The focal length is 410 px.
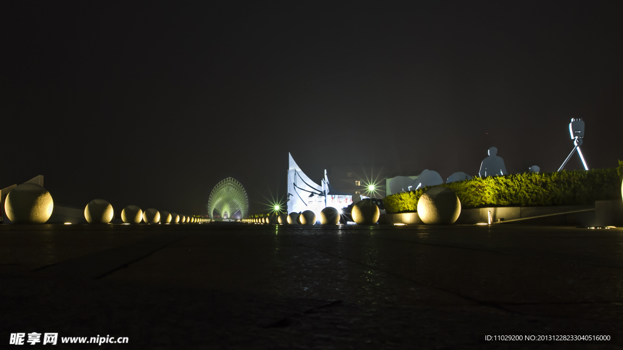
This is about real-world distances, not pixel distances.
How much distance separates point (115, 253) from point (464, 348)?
309cm

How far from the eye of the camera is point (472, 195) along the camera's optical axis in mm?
22344

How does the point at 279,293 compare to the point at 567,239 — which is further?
the point at 567,239

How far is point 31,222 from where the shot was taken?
68.1 ft

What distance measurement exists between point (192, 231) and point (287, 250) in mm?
6027

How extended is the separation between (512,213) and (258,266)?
2032 centimetres

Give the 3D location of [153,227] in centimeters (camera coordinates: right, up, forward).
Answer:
(-512, -170, 1324)

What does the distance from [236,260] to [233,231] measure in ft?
22.0

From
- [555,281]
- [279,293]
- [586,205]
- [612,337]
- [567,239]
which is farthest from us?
[586,205]

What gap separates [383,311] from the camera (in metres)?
1.13

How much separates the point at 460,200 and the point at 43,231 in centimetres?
2051

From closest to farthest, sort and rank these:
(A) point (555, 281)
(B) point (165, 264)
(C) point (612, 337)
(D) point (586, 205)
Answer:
1. (C) point (612, 337)
2. (A) point (555, 281)
3. (B) point (165, 264)
4. (D) point (586, 205)

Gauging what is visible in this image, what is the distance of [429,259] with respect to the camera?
271 cm

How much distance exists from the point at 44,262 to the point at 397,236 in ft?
15.7

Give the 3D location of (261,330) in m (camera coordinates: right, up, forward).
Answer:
(-0.11, -0.35, 0.93)

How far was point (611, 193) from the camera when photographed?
1761 centimetres

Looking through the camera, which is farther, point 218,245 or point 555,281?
point 218,245

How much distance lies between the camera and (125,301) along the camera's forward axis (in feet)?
4.20

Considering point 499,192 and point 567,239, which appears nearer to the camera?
point 567,239

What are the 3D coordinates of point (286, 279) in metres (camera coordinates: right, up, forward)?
(-0.11, -0.45, 1.79)

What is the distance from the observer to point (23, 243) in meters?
4.59

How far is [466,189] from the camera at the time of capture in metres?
22.9

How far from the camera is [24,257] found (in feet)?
9.62
